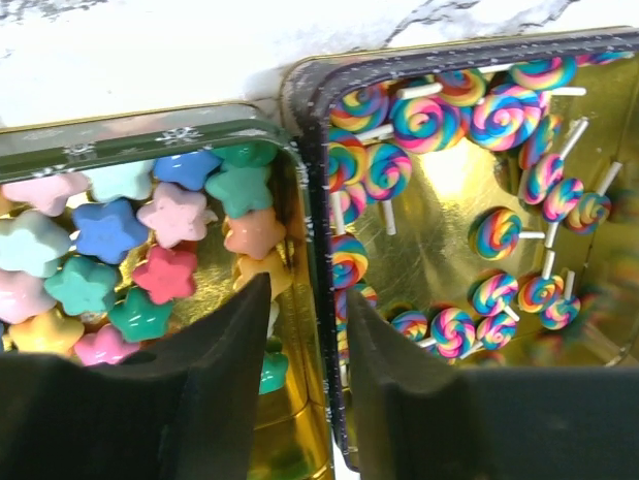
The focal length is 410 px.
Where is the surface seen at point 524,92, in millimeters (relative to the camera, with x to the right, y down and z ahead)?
(80, -57, 156)

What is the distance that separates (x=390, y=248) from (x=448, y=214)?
3.2cm

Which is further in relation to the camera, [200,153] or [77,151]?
[200,153]

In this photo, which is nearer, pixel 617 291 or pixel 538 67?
pixel 538 67

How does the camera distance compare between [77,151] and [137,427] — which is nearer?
[137,427]

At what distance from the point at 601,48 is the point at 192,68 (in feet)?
0.419

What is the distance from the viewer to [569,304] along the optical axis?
237 millimetres

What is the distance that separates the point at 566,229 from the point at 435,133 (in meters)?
0.116

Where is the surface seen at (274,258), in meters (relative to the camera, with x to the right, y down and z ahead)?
(-0.018, 0.008, 0.165)

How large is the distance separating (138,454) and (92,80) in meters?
0.119

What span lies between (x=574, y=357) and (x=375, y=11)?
217 mm

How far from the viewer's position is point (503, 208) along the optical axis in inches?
7.82

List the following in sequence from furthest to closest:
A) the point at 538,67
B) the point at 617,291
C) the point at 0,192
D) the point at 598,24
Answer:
the point at 617,291 > the point at 598,24 > the point at 538,67 > the point at 0,192

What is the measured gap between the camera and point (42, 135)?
0.117 m

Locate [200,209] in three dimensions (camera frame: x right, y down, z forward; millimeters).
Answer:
(-42, -11, 143)

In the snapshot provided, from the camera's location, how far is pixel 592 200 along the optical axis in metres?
0.205

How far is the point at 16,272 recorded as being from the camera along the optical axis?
5.46 inches

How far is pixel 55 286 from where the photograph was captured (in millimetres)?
141

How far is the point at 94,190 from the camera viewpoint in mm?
130

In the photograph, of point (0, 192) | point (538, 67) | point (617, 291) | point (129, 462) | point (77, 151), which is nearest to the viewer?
point (129, 462)

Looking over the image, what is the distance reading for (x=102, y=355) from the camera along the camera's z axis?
16.0 cm

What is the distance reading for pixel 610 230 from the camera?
216 mm

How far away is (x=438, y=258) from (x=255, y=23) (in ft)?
0.434
